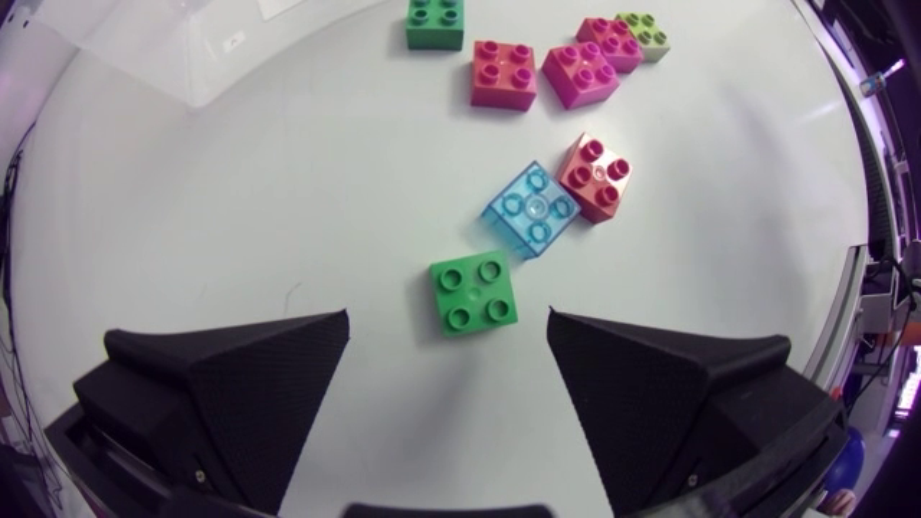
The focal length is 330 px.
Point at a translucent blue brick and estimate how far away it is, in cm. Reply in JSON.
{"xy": [533, 210], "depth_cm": 13.8}
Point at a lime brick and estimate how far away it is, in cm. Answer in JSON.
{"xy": [648, 33], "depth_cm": 15.3}
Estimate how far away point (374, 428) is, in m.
0.14
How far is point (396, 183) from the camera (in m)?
0.16
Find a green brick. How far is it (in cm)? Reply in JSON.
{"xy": [471, 281], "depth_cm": 13.9}
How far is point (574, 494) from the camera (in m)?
0.14
